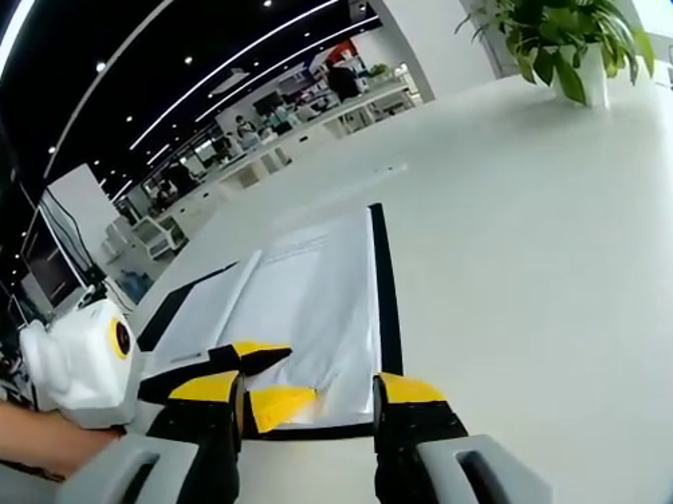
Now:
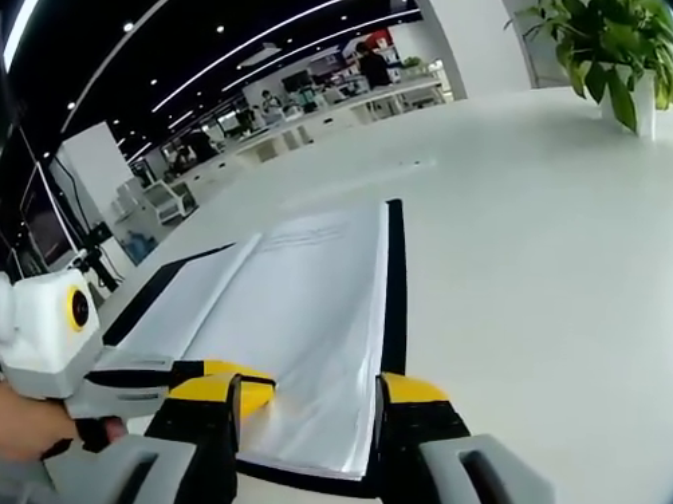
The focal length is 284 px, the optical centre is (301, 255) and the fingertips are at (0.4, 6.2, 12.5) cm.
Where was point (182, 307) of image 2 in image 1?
[199, 326]
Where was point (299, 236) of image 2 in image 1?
[296, 247]
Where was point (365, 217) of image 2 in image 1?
[351, 223]
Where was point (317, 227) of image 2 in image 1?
[311, 237]
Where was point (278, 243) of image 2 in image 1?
[278, 255]
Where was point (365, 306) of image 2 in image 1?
[360, 306]
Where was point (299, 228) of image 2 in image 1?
[295, 240]
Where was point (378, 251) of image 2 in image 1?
[366, 254]
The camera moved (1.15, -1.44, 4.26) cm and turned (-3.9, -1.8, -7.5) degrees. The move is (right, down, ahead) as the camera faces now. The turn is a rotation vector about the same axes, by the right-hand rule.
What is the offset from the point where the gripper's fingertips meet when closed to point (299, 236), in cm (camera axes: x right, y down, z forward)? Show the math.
Same point in image 1: (296, 247)
Lens distortion: small
Without the rotation = (296, 247) rotated by (3.9, 1.8, 7.5) degrees = (307, 228)
Disparity in x = 307 - 299 = 8 px, too small to triangulate
Estimated depth: about 34.7 cm
Right of the camera = (x - centre x) * depth / focal length = (299 - 301) * 34.7 / 284 = -0.2 cm
Down from the camera = (y - centre y) * depth / focal length = (236 - 255) * 34.7 / 284 = -2.3 cm
From the fingertips = (right, down, depth) - fingertips = (-0.2, -2.3, 34.7) - (0.4, 6.2, 12.5) = (-0.6, -8.5, 22.2) cm
Between the fingers? no
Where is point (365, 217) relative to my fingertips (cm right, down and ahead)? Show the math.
Same point in image 1: (351, 223)
Lens distortion: small
Without the rotation = (351, 223) rotated by (3.9, 1.8, 7.5) degrees = (366, 211)
Disparity in y = 211 - 217 = -6 px, too small to triangulate
Estimated depth: about 32.7 cm
Right of the camera: about 7.6 cm
Down from the camera: about -4.5 cm
From the fingertips = (right, down, depth) - fingertips = (7.6, -4.5, 32.7) - (0.4, 6.2, 12.5) = (7.2, -10.7, 20.2) cm
Between the fingers? no
